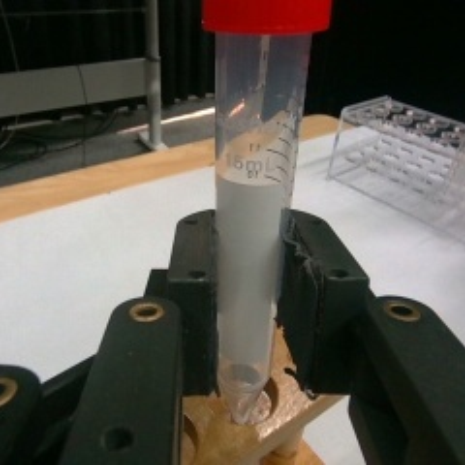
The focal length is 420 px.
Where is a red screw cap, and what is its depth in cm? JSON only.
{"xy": [301, 18], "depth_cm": 6.6}
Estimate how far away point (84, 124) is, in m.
2.10
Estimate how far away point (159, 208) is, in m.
0.38
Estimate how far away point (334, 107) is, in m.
1.33
